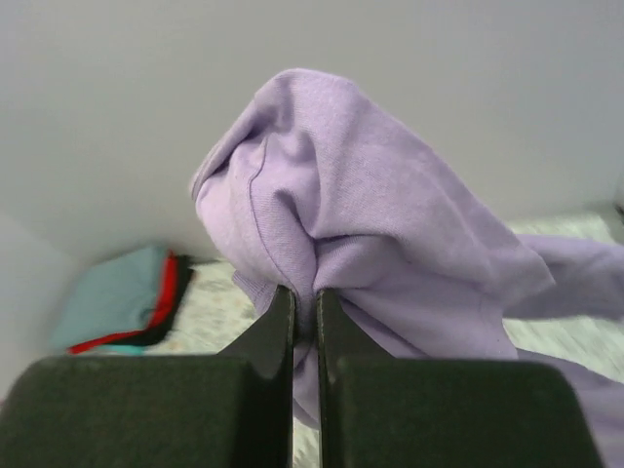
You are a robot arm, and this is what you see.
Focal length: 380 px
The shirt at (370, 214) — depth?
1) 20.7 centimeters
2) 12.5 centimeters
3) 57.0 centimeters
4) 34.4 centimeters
2

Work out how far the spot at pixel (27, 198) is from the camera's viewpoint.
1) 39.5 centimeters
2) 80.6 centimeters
2

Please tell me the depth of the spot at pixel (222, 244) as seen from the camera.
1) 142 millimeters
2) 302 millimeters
1

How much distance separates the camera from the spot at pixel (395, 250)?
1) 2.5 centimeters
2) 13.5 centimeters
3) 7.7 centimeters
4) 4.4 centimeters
2

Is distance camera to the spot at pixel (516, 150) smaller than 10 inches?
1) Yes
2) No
2

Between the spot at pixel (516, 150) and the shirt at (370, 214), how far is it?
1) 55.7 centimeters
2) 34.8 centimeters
1

